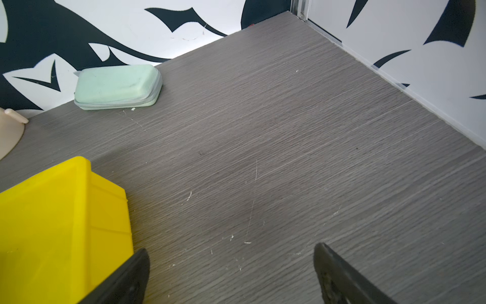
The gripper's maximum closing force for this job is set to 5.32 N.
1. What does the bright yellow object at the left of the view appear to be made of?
The bright yellow object appears to be made of plastic.
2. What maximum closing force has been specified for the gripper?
The specified maximum closing force is 5.32 N.
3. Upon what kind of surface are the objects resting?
The objects are resting on a grey surface with a streaked, wood-grain appearance.
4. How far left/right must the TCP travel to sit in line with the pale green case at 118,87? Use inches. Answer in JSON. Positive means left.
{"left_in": 7.7}
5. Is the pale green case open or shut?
Shut
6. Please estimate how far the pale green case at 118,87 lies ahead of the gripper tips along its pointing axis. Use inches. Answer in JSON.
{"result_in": 9.7}
